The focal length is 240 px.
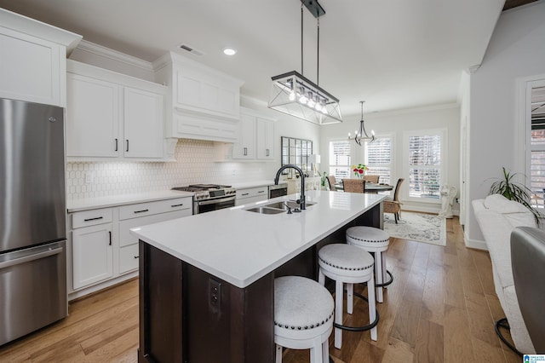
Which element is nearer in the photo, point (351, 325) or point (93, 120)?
point (351, 325)

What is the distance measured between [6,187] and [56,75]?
1.05 metres

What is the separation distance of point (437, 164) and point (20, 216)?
753 cm

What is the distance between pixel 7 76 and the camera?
192 cm

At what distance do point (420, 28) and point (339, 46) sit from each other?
85cm

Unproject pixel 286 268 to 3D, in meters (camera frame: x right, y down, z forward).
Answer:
(0.10, 0.63, 1.75)

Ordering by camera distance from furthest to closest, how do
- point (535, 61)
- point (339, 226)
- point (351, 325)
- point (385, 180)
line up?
point (385, 180) > point (535, 61) > point (351, 325) > point (339, 226)

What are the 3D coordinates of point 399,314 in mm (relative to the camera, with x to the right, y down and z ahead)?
(1112, 1164, 2113)

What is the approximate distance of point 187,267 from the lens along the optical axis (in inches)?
47.7

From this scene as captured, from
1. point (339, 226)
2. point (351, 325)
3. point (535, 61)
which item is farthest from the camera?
point (535, 61)

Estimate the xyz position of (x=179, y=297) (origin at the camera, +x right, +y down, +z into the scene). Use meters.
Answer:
(-0.47, 0.59, 1.23)

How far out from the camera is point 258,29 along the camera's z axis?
257 centimetres

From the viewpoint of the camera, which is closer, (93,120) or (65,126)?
(65,126)

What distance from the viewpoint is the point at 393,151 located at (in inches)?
264

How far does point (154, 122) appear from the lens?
3182 millimetres

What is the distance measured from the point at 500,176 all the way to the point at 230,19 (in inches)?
161

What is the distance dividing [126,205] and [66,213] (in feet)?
1.80

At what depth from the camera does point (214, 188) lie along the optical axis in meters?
3.59

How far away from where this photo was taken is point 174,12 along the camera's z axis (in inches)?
89.5

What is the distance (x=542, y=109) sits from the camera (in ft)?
10.4

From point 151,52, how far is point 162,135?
3.42 feet

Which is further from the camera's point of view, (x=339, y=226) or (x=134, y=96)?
(x=134, y=96)

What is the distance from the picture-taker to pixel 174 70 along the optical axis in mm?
3178
